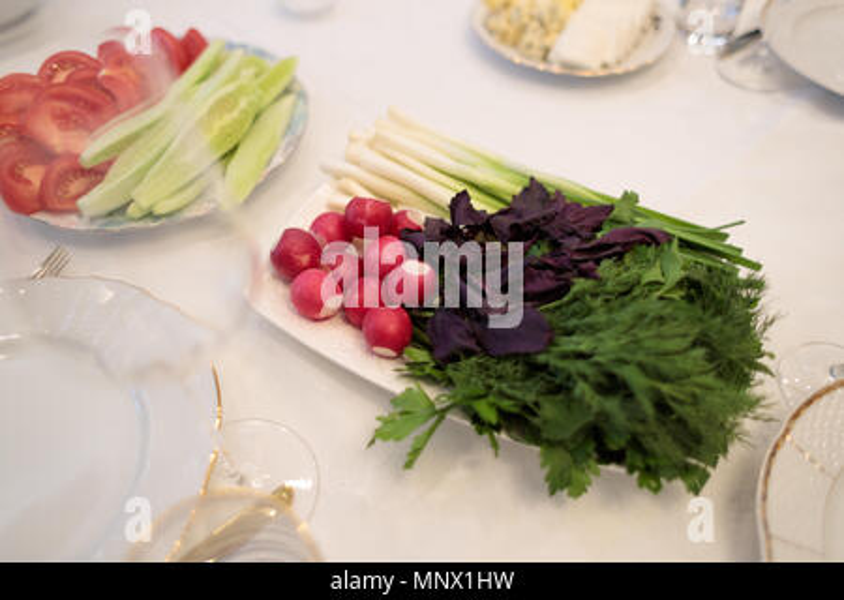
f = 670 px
| the wine glass near (229,531) depth (from camera) | 29.9cm |
| viewer distance to the green onion near (496,184) | 43.3cm |
| range to the cucumber stick near (154,145) | 42.2cm |
| more remote of point (612,143) and the white rectangular plate near (329,330) | point (612,143) |
